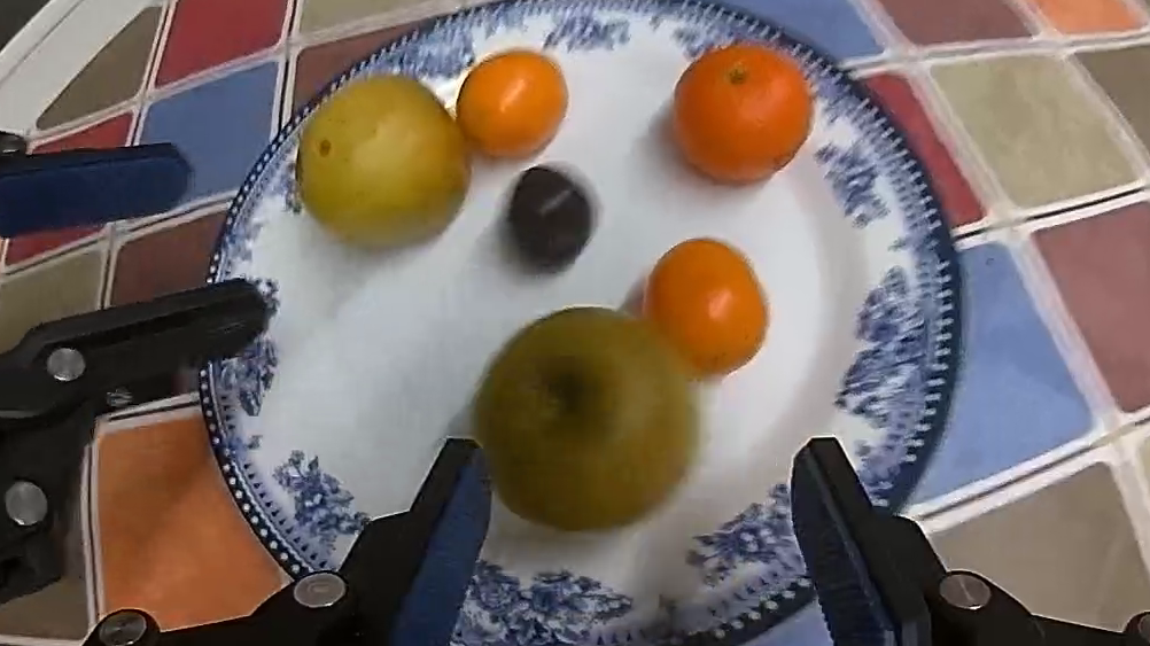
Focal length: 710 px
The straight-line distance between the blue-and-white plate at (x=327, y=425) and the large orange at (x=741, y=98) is 14cm.
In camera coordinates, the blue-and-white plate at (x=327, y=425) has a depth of 17cm.
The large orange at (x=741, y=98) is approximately 4cm in width.
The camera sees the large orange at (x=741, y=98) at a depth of 19cm.
